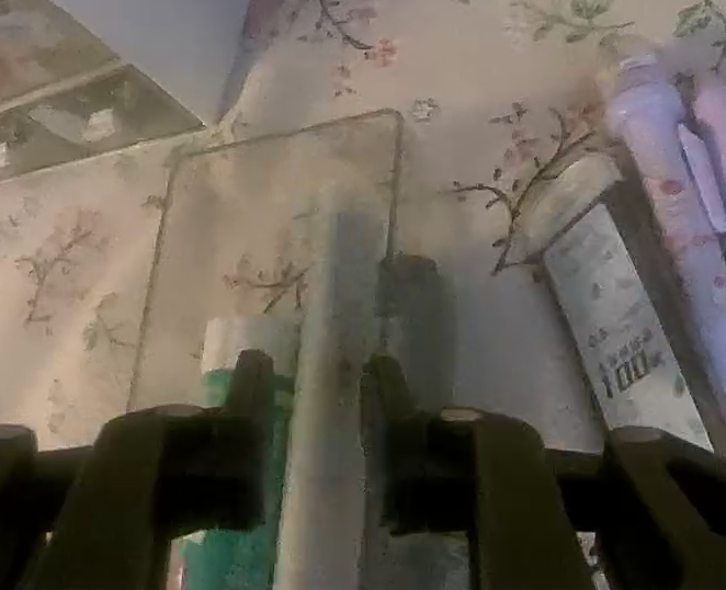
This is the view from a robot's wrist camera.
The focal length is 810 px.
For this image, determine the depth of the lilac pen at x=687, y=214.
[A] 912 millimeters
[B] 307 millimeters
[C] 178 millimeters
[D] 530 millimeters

[C]

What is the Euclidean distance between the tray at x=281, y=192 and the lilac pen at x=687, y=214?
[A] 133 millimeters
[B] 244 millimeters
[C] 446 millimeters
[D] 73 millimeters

[A]

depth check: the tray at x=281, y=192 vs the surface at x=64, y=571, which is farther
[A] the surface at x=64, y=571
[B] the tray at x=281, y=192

[B]

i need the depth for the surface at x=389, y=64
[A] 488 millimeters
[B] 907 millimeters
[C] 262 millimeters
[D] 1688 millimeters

[C]

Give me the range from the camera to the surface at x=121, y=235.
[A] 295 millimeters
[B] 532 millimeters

[A]

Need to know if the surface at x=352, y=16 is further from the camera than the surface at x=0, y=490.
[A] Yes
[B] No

[A]

